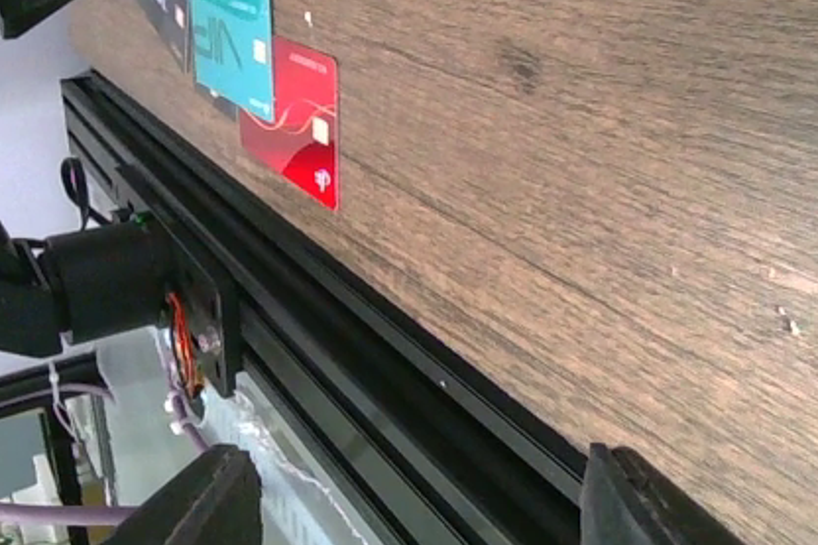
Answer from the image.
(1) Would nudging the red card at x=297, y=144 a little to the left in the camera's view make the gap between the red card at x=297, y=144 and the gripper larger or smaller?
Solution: larger
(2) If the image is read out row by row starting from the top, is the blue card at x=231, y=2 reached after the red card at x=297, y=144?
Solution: no
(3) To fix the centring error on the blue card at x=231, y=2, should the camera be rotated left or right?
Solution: left
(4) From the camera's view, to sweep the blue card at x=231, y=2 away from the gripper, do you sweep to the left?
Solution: yes
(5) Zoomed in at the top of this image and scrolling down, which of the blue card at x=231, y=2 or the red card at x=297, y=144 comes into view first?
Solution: the blue card
